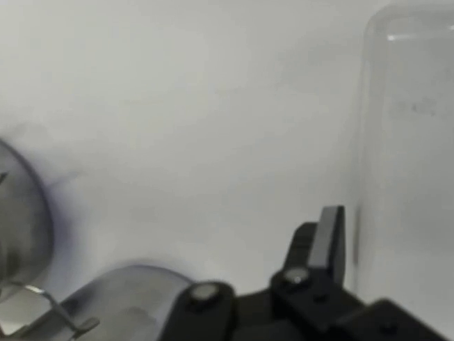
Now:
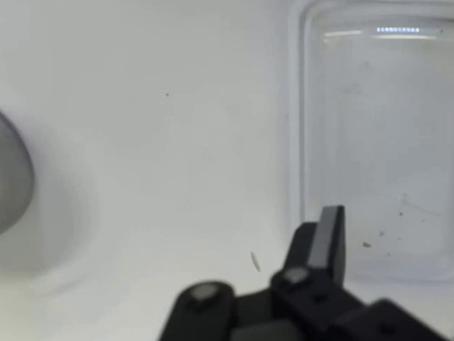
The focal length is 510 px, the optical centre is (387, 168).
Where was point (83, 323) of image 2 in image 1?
out of view
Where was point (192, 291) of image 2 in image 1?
on the gripper
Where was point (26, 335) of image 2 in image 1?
out of view
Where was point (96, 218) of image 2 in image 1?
out of view
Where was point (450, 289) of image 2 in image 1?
out of view
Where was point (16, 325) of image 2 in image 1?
out of view
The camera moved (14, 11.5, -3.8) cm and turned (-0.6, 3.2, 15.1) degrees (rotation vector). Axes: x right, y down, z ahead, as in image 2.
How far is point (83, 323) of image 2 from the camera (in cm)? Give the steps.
In image 1: out of view, so can't triangulate
Depth by eye ≈ 31.9 cm
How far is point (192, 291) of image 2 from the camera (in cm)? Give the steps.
In image 1: it moves with the camera, so can't triangulate
Depth by eye ≈ 10.6 cm
